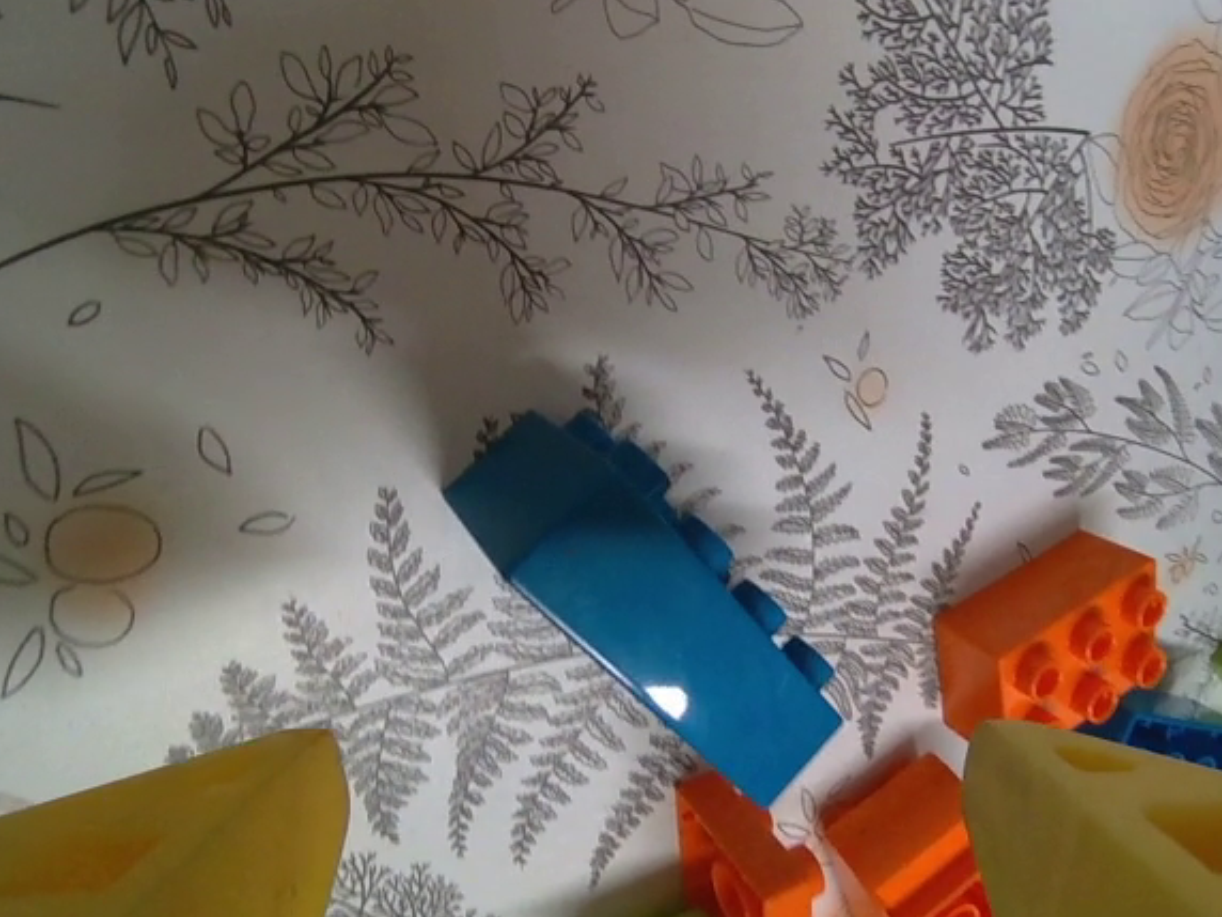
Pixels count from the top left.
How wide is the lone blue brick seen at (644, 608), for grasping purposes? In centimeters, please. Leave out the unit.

1.9

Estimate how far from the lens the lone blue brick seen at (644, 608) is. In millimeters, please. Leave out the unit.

108

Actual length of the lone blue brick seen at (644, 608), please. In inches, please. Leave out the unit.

2.7

